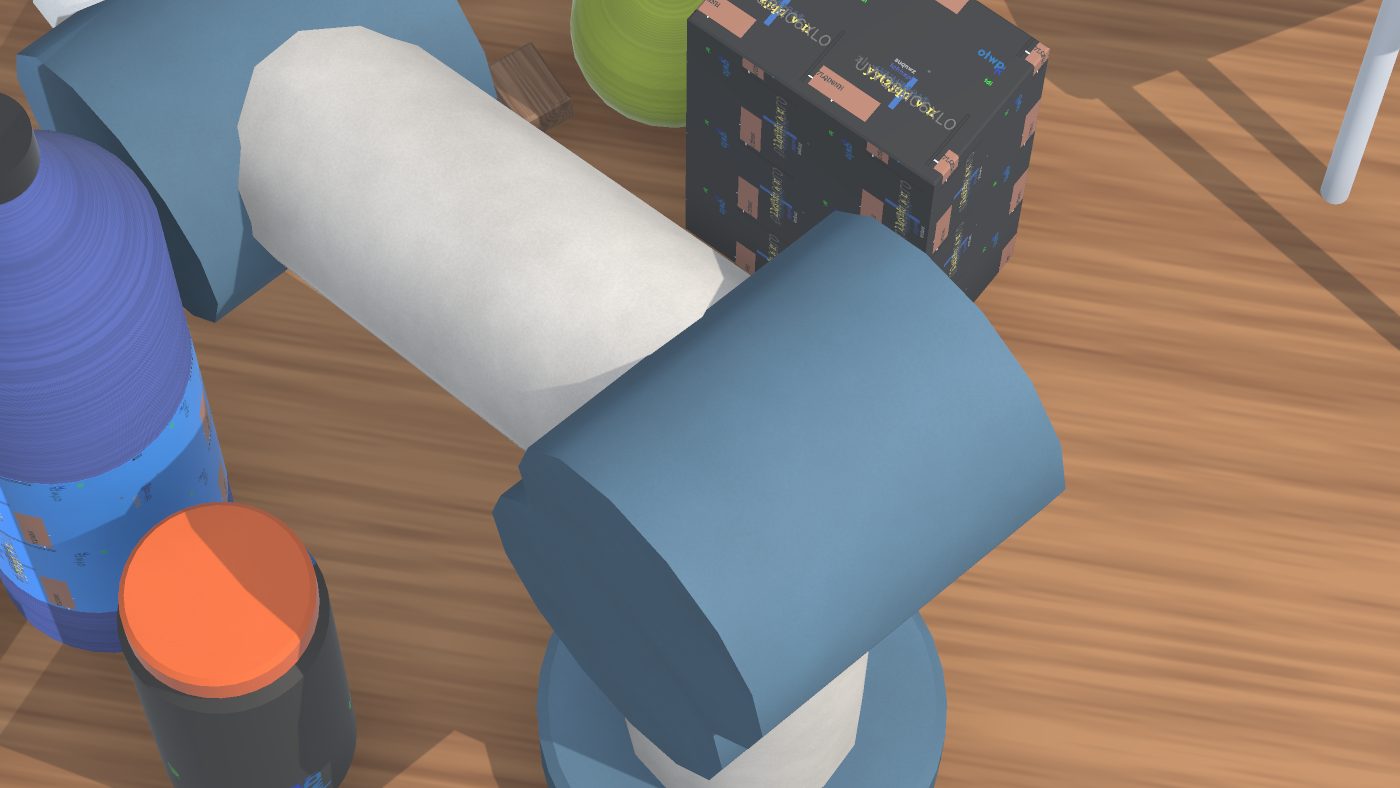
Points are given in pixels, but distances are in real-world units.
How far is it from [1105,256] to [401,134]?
35.3cm

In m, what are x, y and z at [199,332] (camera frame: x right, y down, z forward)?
(-0.186, -0.023, 1.457)

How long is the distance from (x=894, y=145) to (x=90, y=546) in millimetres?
300

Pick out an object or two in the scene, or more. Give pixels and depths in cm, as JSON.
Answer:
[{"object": "box", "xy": [861, 126], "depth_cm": 131.4}, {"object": "jar", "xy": [236, 652], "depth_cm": 125.0}]

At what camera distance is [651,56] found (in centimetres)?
143.8

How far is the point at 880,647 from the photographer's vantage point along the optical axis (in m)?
1.371

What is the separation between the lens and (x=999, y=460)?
1120 millimetres

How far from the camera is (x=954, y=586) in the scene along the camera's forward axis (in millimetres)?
1418

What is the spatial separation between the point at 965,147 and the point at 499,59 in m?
0.245

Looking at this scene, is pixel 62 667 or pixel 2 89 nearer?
pixel 62 667

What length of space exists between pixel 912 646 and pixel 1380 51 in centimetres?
26.5

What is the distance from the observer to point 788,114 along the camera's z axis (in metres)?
1.337

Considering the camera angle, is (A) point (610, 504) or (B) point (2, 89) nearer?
(A) point (610, 504)

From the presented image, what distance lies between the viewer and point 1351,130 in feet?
4.694

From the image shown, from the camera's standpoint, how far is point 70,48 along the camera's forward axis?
1264 mm

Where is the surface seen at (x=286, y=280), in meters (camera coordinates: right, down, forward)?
(-0.154, -0.042, 1.467)

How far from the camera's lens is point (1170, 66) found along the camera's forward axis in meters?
1.506
